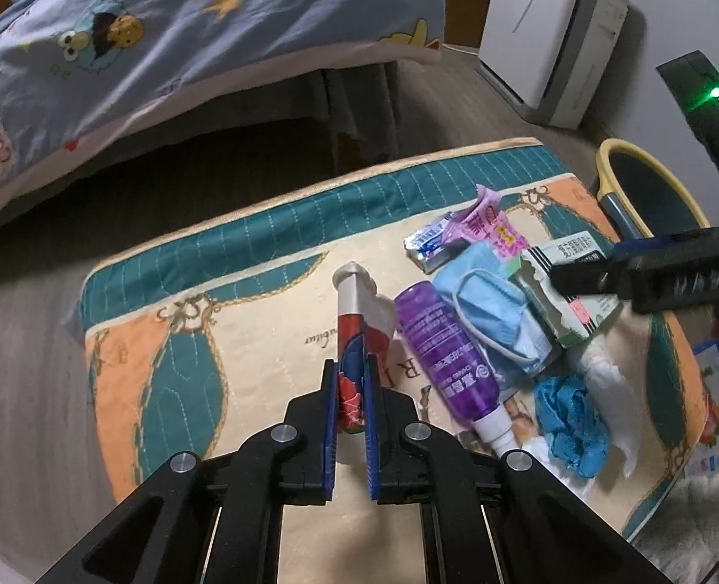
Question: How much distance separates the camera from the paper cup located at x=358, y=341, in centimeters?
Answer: The paper cup located at x=358, y=341 sits about 11.3 cm away.

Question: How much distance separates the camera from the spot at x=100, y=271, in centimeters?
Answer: The spot at x=100, y=271 sits about 22.1 cm away.

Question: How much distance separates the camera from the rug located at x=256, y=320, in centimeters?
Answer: The rug located at x=256, y=320 sits about 21.5 cm away.

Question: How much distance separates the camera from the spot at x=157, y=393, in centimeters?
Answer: The spot at x=157, y=393 sits about 18.3 cm away.

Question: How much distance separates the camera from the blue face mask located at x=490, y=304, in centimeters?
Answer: The blue face mask located at x=490, y=304 sits about 18.7 cm away.

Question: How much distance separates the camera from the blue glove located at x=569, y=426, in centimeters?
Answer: The blue glove located at x=569, y=426 sits about 15.8 cm away.

